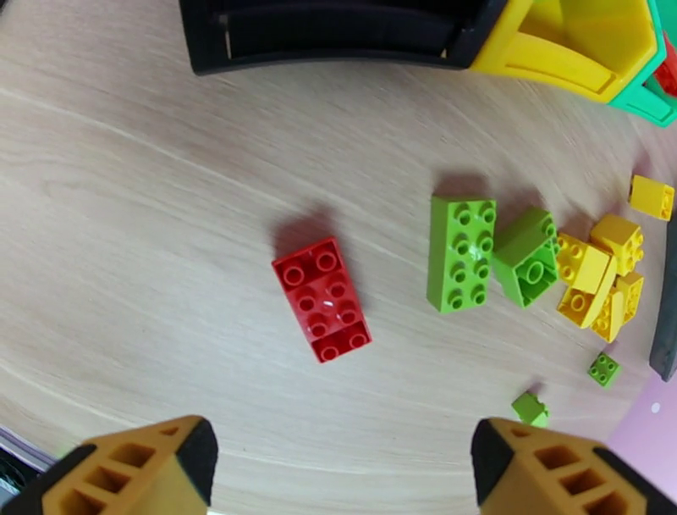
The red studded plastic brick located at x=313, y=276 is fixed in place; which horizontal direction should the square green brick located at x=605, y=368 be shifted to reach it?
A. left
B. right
A. left
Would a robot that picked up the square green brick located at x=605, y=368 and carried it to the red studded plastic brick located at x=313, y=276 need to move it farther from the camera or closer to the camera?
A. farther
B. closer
B. closer
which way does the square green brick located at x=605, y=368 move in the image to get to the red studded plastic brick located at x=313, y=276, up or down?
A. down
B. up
B. up
